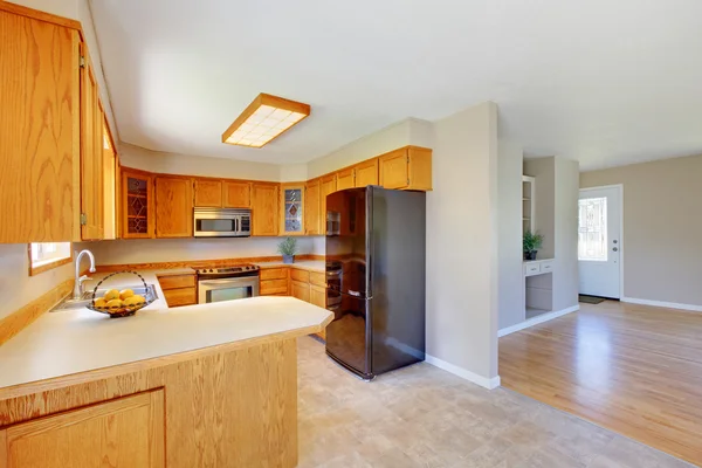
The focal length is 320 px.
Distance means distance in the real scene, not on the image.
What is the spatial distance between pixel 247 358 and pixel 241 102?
7.08ft

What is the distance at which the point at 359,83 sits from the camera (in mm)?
2439

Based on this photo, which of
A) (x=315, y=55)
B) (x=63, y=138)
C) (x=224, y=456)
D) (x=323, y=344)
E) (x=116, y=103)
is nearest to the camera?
(x=63, y=138)

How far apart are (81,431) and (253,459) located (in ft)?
2.59

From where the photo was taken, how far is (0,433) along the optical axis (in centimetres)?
108

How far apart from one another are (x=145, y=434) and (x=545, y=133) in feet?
15.2

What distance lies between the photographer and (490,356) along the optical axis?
278cm

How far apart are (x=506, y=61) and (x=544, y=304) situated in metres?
4.17

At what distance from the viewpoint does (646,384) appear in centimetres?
284

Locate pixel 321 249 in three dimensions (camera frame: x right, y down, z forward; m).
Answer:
(-0.51, 0.27, 5.44)

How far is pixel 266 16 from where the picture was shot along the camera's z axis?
170 cm

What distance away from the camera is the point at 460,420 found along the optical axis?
2312mm

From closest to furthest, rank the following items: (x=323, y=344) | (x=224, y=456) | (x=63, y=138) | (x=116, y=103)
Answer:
(x=63, y=138) < (x=224, y=456) < (x=116, y=103) < (x=323, y=344)

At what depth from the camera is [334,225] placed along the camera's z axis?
348 cm

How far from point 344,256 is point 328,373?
116 cm

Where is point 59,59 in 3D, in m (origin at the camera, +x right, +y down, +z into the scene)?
(-1.10, -0.66, 1.19)

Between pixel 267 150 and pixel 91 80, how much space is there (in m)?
2.72

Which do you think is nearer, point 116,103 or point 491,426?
point 491,426

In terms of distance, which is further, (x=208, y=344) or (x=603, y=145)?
(x=603, y=145)

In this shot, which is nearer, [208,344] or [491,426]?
[208,344]

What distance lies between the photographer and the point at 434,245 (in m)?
3.27

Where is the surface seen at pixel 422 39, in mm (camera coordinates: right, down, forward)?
(430, -1164, 1899)

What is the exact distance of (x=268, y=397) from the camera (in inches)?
66.7
